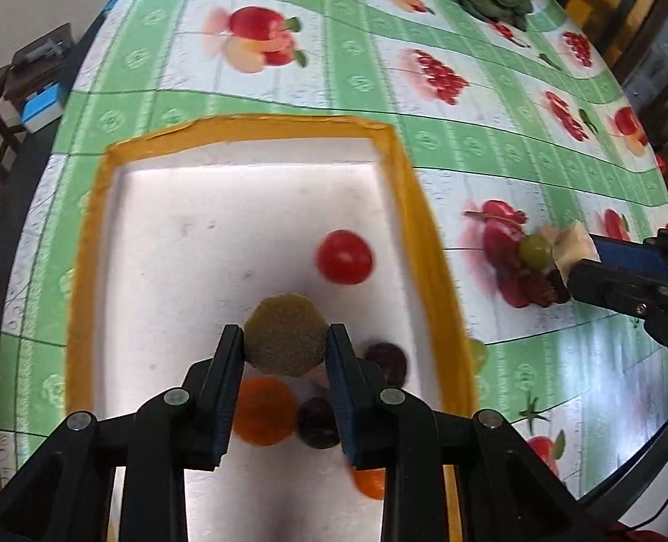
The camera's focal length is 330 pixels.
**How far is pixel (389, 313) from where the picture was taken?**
19.6 cm

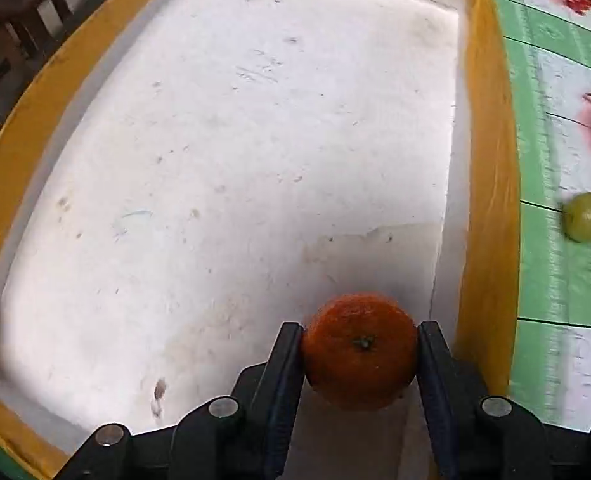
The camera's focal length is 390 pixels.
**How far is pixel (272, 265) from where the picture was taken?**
15.0 cm

